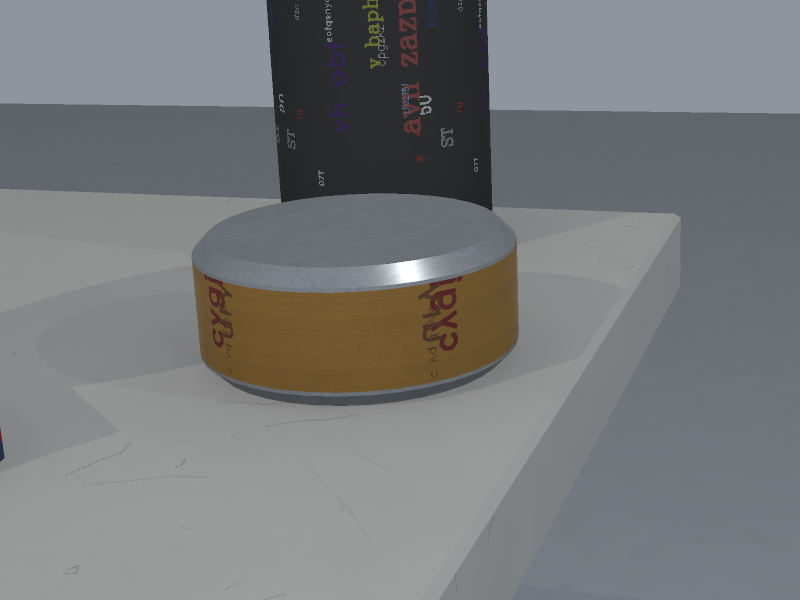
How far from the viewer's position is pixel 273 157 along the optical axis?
4.307 metres

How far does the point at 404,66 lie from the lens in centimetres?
43.3

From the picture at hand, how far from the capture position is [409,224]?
1.194ft

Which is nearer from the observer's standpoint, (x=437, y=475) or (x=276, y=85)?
(x=437, y=475)

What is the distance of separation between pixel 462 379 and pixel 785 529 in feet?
5.091

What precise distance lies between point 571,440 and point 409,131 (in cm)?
13.2

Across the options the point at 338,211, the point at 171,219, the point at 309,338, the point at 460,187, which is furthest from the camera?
the point at 171,219

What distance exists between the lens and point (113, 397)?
351 millimetres

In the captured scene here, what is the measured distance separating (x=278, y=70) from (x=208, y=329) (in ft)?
0.429

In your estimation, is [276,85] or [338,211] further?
[276,85]

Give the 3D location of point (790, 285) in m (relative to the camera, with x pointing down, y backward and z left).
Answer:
(-0.029, -2.795, -0.784)

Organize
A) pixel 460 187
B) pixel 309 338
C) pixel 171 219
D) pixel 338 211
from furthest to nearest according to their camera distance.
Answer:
1. pixel 171 219
2. pixel 460 187
3. pixel 338 211
4. pixel 309 338

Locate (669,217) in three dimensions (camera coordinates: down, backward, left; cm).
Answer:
(-3.0, -50.0, -9.7)

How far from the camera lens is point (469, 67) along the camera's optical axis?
446 millimetres

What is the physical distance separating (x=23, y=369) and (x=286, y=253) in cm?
8.6

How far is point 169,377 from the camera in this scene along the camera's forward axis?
36.3 cm

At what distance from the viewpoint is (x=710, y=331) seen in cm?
254.8

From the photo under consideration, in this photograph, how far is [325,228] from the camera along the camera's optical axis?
364mm

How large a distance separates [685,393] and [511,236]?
195.8 cm

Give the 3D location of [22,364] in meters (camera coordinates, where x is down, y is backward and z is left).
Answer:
(0.018, -0.379, 0.103)

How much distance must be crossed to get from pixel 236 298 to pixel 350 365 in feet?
0.107

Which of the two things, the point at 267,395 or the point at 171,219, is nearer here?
the point at 267,395

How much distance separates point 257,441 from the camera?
1.048ft
